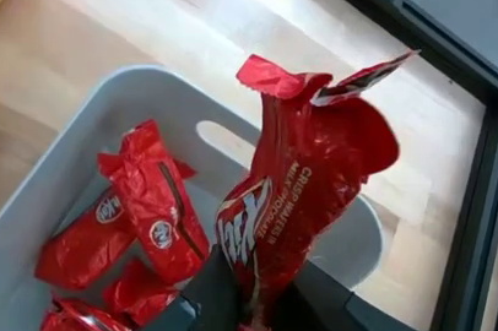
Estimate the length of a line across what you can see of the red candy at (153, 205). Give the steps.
Actual span ≈ 2.6 cm
Edges: (129, 218), (185, 190)
Span in pixels = √((185 - 129)² + (218 - 190)²) = 63 px
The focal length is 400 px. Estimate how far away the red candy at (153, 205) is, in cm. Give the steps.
Distance = focal length · actual span / span in pixels = 400 · 2.6 / 63 = 16.5 cm
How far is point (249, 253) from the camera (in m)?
0.078
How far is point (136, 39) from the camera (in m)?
0.250
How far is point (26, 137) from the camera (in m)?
0.216
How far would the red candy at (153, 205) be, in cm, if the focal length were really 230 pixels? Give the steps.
Distance = focal length · actual span / span in pixels = 230 · 2.6 / 63 = 9.5 cm
